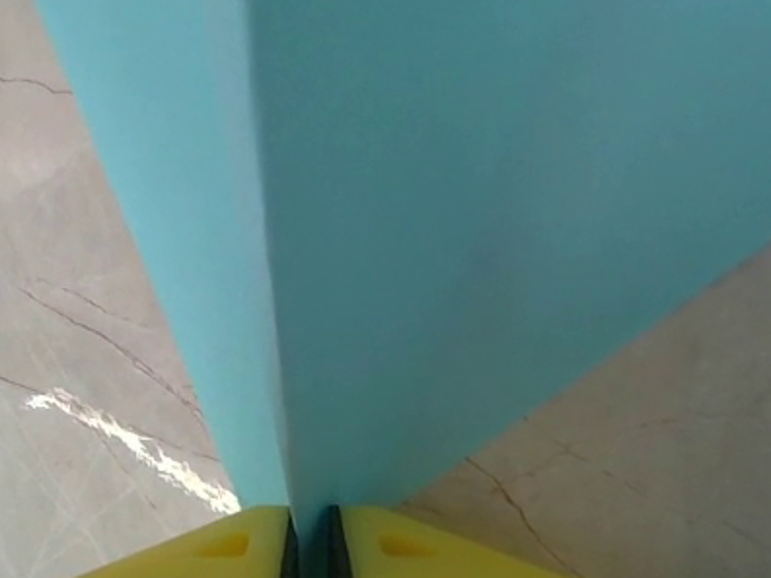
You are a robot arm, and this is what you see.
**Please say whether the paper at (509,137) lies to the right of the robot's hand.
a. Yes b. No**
a

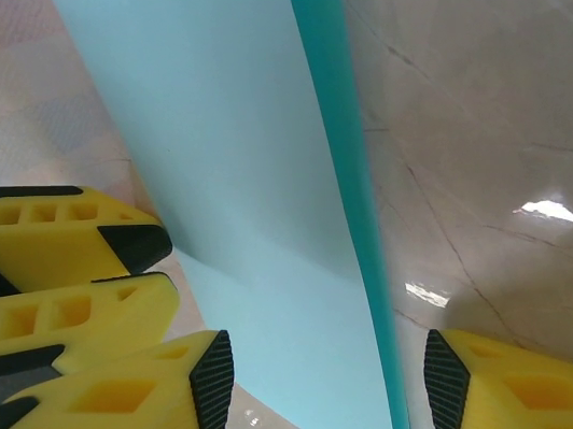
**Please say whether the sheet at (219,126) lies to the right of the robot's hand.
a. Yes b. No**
b

